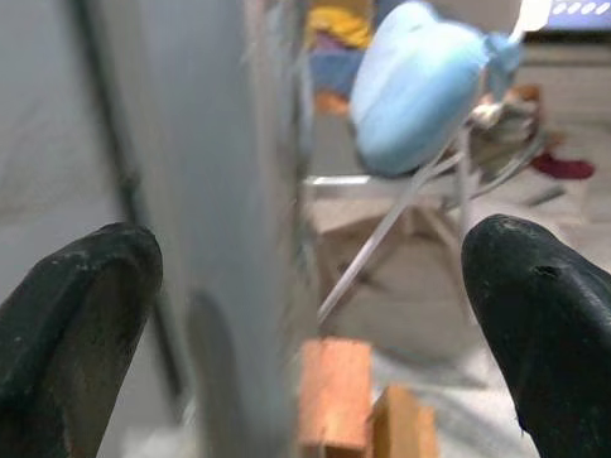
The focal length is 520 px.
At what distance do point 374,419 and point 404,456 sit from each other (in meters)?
0.08

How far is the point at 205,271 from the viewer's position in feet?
0.48

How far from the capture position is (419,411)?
95.8cm

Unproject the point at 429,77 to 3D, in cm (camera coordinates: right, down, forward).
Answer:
(20.8, -25.5, 87.8)

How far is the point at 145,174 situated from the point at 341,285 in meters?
0.91

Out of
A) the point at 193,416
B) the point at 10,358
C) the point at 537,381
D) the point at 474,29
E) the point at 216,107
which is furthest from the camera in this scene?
the point at 474,29

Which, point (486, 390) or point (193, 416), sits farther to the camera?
point (486, 390)

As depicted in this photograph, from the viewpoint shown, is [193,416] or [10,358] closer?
[10,358]

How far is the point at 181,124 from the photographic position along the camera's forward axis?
12.2 cm

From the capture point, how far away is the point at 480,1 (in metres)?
0.95

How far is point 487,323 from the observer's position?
9.3 cm

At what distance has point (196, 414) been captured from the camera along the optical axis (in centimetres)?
18.6

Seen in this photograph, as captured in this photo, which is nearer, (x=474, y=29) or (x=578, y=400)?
(x=578, y=400)

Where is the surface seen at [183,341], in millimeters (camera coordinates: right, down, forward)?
(-39, 36, 164)

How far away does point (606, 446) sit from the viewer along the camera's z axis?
0.07m

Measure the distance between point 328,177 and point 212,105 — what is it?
83.3 centimetres

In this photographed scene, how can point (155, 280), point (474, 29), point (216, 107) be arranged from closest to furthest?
point (155, 280), point (216, 107), point (474, 29)

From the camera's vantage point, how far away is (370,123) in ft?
3.17

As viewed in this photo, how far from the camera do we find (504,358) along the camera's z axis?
8.8cm

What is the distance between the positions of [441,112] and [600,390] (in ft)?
2.77

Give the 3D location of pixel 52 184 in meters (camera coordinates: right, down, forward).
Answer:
(-0.063, -0.011, 0.125)

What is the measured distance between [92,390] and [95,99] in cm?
7.4

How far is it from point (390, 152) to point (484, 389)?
1.649 feet
